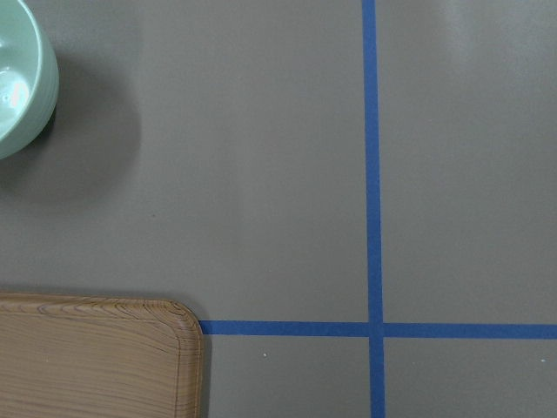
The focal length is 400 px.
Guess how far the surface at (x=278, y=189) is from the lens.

roughly 30.0 cm

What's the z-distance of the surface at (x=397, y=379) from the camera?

roughly 27.8 cm

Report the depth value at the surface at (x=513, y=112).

roughly 29.4 cm

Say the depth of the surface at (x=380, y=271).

roughly 28.7 cm

